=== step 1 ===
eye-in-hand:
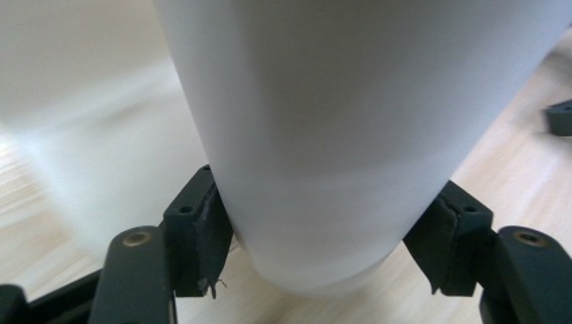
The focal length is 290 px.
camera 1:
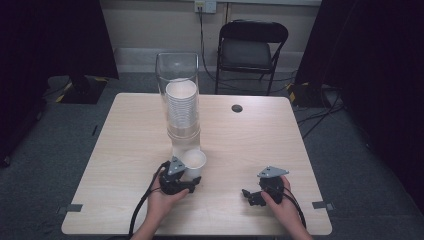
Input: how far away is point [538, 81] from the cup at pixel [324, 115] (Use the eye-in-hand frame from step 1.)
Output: The vector from the cup at pixel [324, 115] to point [538, 81] has a length of 0.272 meters.
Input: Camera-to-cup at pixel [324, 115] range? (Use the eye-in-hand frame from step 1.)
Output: The cup at pixel [324, 115] is at a depth of 0.043 meters.
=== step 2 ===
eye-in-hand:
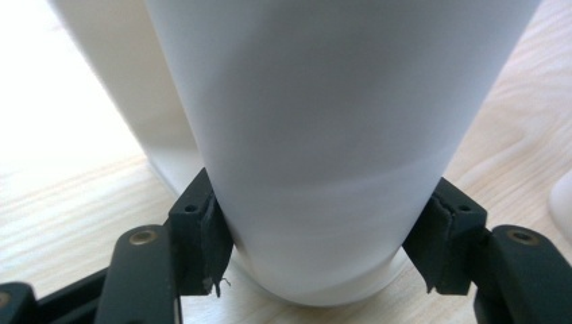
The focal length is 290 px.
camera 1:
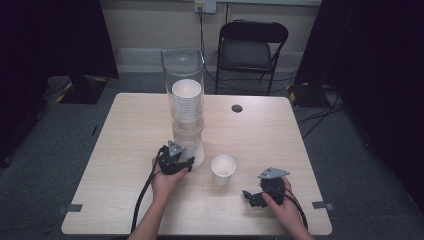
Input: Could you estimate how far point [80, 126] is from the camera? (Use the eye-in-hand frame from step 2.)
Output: The camera's distance to point [80, 126] comes out to 0.171 meters.
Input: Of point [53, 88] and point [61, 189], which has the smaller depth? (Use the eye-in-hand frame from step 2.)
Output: In the comparison between point [53, 88] and point [61, 189], the closer to the camera is point [61, 189].
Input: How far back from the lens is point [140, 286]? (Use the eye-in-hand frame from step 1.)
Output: Point [140, 286] sits 0.052 meters from the camera.
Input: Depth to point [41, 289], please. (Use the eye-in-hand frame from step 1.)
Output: The camera is separated from point [41, 289] by 0.123 meters.
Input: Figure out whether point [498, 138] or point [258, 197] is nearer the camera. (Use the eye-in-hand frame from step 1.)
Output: In the comparison between point [258, 197] and point [498, 138], the closer to the camera is point [258, 197].
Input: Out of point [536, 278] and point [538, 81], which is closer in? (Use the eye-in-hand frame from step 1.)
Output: Of point [538, 81] and point [536, 278], the one nearer the lens is point [536, 278].
